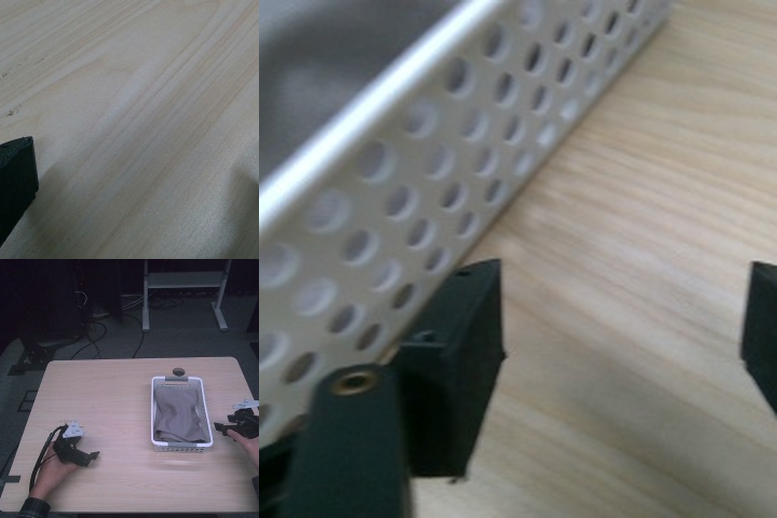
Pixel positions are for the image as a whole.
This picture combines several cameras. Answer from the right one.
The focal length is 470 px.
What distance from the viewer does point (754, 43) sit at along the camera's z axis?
18.6cm

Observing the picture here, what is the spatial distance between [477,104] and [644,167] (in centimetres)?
6.8

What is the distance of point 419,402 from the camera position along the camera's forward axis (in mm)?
71

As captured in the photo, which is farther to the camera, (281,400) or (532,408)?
(532,408)

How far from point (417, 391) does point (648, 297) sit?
9.2cm

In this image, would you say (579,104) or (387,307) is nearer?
(387,307)

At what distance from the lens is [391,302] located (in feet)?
0.451

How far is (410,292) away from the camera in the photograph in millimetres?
143

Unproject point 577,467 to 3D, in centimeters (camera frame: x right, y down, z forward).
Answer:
(1.6, 5.6, 12.5)

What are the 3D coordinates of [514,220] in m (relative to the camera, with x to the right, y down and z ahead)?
(-0.001, -0.013, 0.163)

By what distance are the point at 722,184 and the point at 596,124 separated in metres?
0.053

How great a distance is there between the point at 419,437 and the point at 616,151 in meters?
0.129

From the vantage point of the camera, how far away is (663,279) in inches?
5.71

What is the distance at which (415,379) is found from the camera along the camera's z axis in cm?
7.0

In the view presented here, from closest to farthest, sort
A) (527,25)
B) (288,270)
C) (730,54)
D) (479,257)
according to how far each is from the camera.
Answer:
1. (288,270)
2. (527,25)
3. (479,257)
4. (730,54)

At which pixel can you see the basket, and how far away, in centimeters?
[368,216], 11.4 centimeters

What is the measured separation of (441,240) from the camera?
14.2cm

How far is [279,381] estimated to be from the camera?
11.6 centimetres
